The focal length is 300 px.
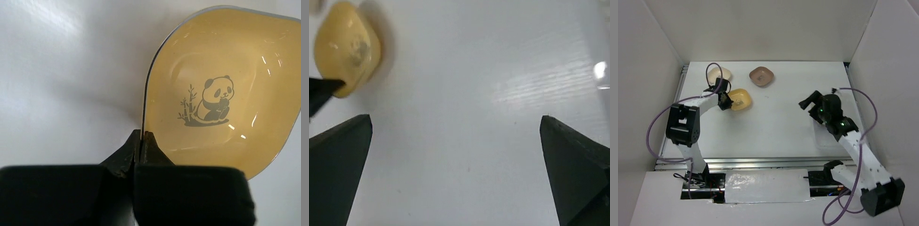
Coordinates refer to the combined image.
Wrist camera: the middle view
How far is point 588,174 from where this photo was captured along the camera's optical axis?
0.093m

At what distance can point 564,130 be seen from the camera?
11.8 centimetres

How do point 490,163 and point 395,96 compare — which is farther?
point 395,96

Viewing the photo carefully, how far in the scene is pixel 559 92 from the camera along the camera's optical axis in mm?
308

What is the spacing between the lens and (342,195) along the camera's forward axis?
12.1 centimetres

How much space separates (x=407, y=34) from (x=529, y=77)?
8.54 inches

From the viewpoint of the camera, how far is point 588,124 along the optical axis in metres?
0.294

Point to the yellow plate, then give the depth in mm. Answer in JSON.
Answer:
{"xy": [347, 49], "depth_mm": 539}

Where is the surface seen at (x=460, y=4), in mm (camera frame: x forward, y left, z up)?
(377, -1, 141)

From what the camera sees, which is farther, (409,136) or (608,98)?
(409,136)

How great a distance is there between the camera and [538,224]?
0.349 meters

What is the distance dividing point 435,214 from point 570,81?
0.286m

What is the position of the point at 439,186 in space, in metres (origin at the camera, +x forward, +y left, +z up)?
(0.446, 0.030, -0.106)

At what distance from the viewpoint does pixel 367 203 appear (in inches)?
22.92

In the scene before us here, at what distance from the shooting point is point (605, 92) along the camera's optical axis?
0.279m

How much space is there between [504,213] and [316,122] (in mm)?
498

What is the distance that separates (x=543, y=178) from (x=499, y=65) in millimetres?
138

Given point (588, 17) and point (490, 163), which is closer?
point (588, 17)
